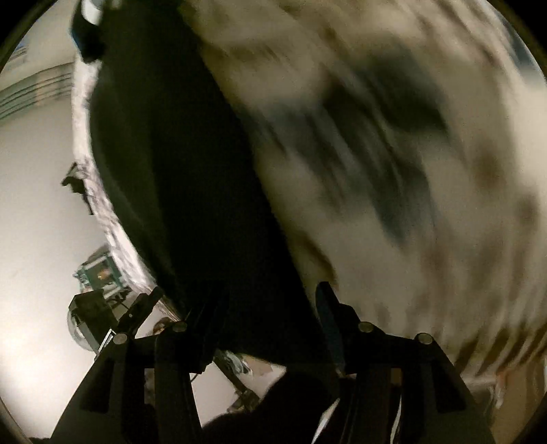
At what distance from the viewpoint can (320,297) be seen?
10.9 cm

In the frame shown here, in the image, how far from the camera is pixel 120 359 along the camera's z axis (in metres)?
0.051

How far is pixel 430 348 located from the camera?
0.056 meters

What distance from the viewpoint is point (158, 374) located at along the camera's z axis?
4.8 centimetres

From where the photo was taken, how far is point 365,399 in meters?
0.043

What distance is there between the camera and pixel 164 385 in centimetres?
4.4

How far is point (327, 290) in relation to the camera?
0.109 metres
